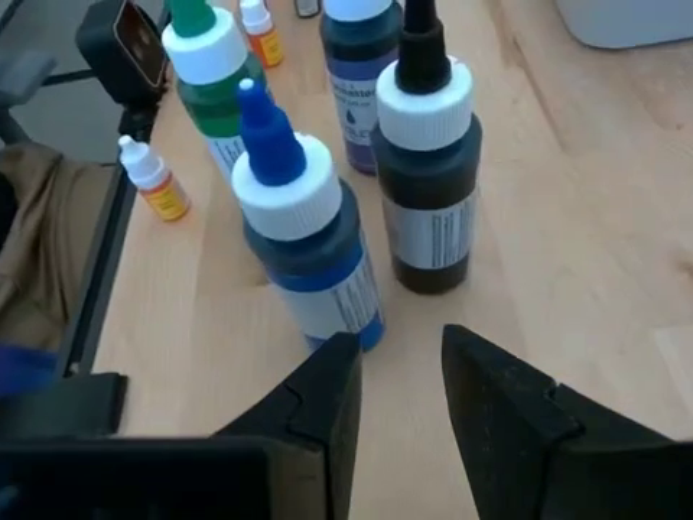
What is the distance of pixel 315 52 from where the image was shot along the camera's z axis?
312mm

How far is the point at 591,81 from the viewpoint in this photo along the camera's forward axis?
253mm

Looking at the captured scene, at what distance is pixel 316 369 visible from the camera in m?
0.081

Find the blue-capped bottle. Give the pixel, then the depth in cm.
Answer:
(299, 231), 12.1 cm

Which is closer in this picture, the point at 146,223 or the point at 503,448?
the point at 503,448

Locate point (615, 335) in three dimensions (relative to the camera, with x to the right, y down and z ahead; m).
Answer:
(0.104, 0.029, 0.177)

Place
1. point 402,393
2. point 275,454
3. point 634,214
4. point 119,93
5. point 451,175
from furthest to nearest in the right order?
point 119,93 → point 634,214 → point 402,393 → point 451,175 → point 275,454

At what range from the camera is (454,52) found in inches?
11.31

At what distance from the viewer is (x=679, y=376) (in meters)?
0.165

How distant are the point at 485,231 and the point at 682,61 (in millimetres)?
156

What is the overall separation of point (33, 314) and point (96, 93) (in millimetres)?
1567

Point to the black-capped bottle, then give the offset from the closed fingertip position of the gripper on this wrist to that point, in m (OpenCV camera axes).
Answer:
[428,166], offset (0.011, -0.047, 0.030)

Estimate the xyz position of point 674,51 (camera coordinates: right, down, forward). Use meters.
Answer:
(0.182, -0.116, 0.253)

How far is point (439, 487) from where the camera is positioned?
16.0cm

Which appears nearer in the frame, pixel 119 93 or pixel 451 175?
pixel 451 175

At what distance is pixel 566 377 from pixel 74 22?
2.679 m

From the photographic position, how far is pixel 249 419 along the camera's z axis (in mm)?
64

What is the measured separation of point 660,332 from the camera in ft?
0.572

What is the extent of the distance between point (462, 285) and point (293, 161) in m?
0.113
